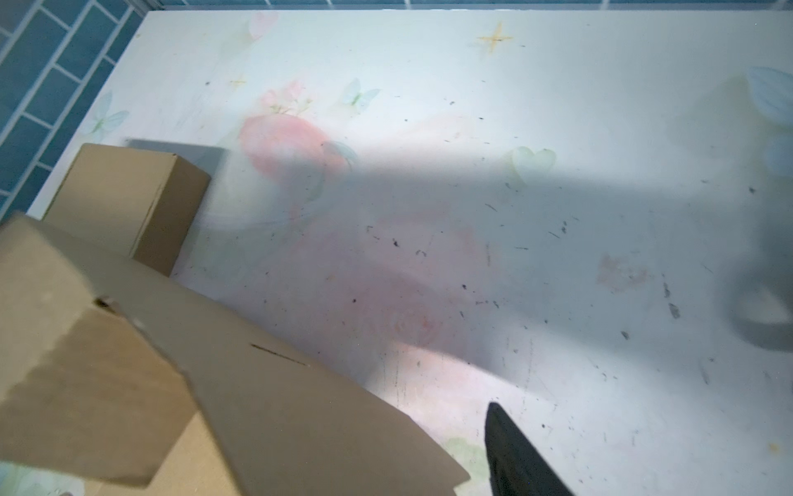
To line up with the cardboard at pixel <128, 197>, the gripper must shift left.
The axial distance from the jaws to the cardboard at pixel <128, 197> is 9.9 in.
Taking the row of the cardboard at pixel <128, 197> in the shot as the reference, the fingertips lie below it.
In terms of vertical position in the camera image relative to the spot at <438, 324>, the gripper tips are further down.
